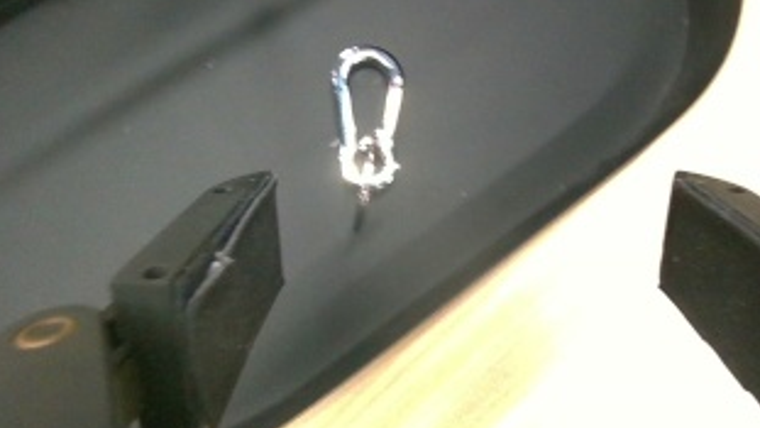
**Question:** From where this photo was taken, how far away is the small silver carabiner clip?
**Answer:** 6.9 inches

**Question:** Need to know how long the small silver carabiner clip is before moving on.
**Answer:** 2.1 inches

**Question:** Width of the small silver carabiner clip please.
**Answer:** 0.7 inches

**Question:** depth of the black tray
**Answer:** 6.7 inches

